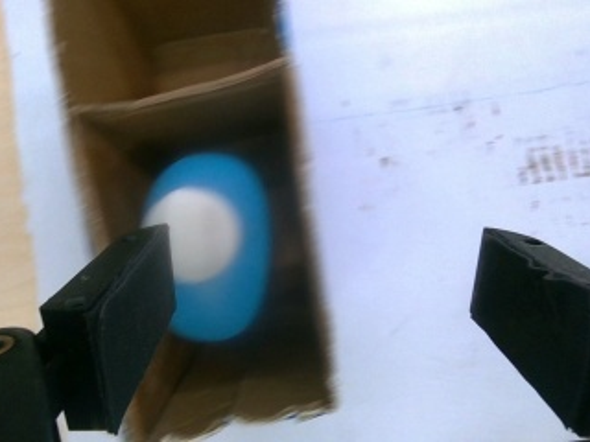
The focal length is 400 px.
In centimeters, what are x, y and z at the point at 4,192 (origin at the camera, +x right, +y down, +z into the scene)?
(-24.7, -2.4, 32.8)

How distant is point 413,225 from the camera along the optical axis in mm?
339

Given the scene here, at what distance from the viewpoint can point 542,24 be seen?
340mm

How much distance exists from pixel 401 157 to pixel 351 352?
6.67 inches

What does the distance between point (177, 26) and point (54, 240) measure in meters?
0.199

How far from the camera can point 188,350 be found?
0.274m

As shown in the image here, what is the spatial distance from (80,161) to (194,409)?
0.135 meters

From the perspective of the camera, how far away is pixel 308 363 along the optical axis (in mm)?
228

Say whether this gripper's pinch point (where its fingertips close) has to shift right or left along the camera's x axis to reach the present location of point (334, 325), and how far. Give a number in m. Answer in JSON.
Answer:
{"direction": "right", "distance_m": 0.026}

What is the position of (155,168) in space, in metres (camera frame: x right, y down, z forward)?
(-0.092, -0.035, 0.259)

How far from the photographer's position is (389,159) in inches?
13.27

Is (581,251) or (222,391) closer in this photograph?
(222,391)

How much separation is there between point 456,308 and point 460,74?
0.197 meters

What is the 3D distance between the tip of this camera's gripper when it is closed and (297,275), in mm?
217

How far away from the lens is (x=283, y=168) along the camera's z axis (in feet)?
1.059

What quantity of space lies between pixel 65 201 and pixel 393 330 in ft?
0.963

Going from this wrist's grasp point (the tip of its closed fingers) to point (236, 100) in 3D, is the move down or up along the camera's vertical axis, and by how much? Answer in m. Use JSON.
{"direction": "up", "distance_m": 0.066}

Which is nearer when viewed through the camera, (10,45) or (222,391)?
(222,391)

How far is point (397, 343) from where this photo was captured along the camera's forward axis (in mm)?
340

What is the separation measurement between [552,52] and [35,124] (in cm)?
43.5

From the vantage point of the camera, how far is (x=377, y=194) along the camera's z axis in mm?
337

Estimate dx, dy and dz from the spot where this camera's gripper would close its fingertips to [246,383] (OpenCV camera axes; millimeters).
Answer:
(-34, 84, 107)

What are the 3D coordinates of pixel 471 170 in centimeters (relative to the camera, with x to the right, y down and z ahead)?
(14.7, -4.3, 34.0)

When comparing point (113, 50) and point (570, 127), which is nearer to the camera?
point (113, 50)

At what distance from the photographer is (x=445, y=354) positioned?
341 millimetres
